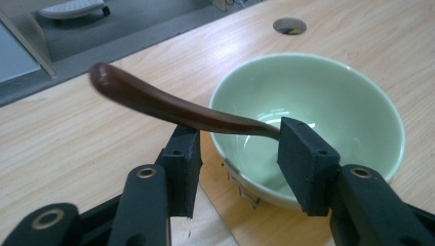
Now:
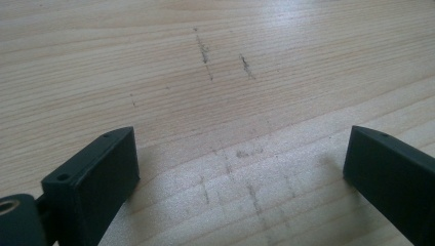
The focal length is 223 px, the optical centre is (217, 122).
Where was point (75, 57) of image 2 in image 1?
out of view
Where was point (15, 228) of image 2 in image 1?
on the gripper
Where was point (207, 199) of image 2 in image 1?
out of view
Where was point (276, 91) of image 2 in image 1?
out of view
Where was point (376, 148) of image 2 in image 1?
on the gripper
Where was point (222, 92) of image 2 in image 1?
out of view
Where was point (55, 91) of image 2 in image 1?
out of view
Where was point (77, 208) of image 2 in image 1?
on the gripper
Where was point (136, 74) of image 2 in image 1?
out of view
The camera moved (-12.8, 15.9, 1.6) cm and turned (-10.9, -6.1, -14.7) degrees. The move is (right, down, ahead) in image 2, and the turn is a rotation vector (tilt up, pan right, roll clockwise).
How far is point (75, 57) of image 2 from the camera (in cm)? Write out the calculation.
In image 1: out of view, so can't triangulate
Depth ≈ 12.9 cm
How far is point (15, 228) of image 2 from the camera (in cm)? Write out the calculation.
In image 1: it moves with the camera, so can't triangulate
Depth ≈ 4.6 cm
